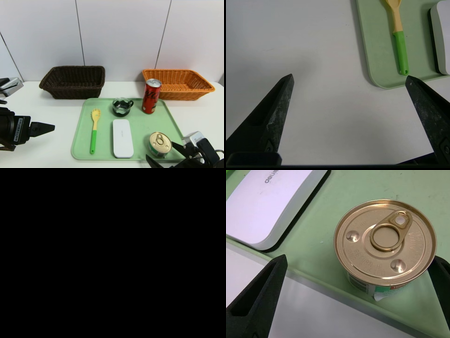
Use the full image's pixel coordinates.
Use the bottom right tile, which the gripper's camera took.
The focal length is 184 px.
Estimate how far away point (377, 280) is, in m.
0.11
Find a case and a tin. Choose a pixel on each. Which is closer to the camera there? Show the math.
Case: pixel (268, 202), depth ≈ 15.4 cm
Tin: pixel (385, 243), depth ≈ 11.3 cm
Comparison: 11.3 < 15.4
Closer: tin
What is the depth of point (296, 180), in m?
0.16
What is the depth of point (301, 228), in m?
0.18
